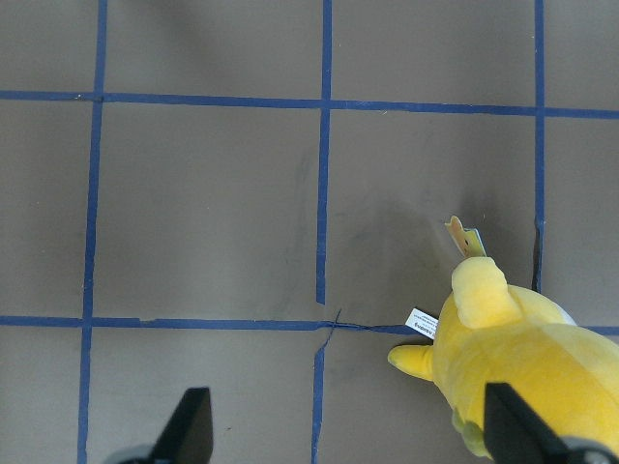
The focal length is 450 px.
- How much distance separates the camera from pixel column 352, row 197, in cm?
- It's 48.4 centimeters away.
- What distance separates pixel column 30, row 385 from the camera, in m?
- Close to 0.467 meters.
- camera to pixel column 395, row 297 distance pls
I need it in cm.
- I'd say 48.1 centimeters.
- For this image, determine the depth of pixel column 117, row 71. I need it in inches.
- Pixel column 117, row 71 sits about 19.0 inches away.
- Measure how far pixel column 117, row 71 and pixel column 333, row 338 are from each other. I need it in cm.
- Straight line: 36.9 centimeters.
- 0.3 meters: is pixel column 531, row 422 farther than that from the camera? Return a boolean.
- False
